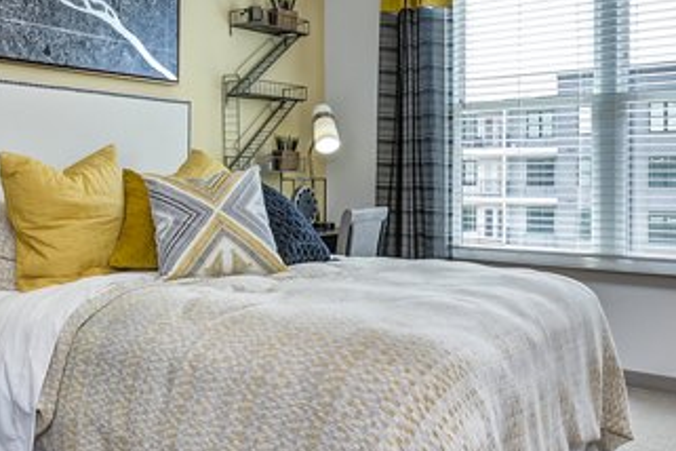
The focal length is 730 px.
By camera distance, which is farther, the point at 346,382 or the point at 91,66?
the point at 91,66

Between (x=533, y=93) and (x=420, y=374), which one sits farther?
(x=533, y=93)

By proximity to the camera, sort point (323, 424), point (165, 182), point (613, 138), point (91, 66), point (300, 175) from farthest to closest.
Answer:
1. point (300, 175)
2. point (613, 138)
3. point (91, 66)
4. point (165, 182)
5. point (323, 424)

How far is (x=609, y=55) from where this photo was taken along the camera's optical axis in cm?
400

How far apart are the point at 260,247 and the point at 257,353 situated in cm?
99

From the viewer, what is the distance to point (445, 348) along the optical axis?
5.45 ft

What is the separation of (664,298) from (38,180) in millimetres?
3060

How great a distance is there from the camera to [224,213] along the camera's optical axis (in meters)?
2.65

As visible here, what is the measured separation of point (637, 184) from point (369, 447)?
2.97 meters

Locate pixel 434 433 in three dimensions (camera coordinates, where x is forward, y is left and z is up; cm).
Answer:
(148, -18, -40)

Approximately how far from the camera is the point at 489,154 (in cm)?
440

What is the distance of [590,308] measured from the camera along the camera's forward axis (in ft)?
8.34

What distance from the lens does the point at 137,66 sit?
139 inches

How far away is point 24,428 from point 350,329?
3.25ft

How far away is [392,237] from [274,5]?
1.57 m

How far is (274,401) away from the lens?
5.36 feet

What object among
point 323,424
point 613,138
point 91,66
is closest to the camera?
point 323,424

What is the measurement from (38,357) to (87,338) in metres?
0.16

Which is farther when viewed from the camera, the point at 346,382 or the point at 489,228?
the point at 489,228

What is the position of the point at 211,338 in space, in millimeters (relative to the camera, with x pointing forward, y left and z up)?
(1812, 314, -277)

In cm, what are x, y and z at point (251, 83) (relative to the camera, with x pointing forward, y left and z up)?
(426, 51, 84)

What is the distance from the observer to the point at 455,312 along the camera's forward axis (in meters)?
1.97

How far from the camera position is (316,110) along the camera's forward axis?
454cm
